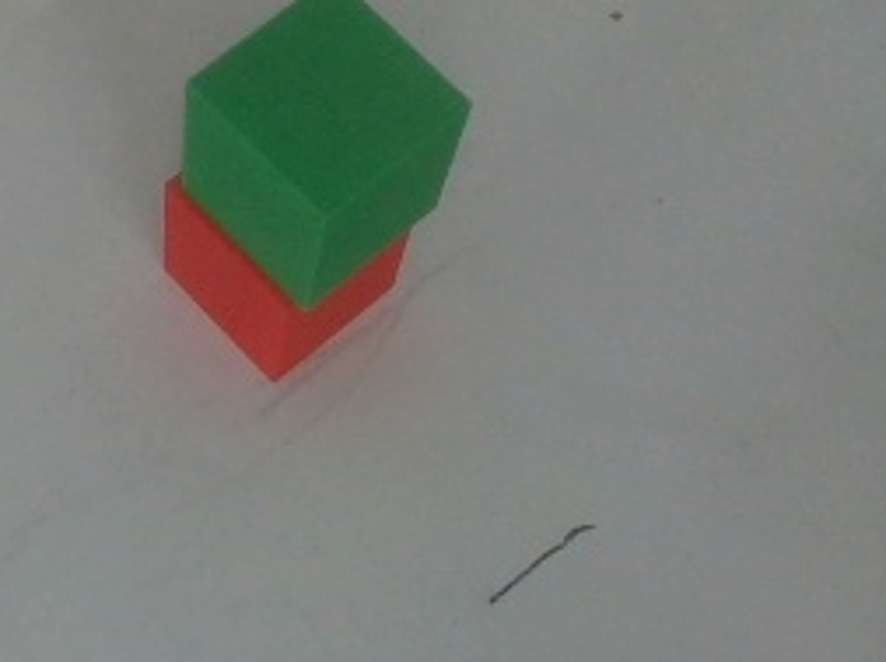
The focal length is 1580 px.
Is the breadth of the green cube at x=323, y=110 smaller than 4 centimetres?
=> Nope.
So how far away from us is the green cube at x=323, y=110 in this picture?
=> 35.8 centimetres from the camera.
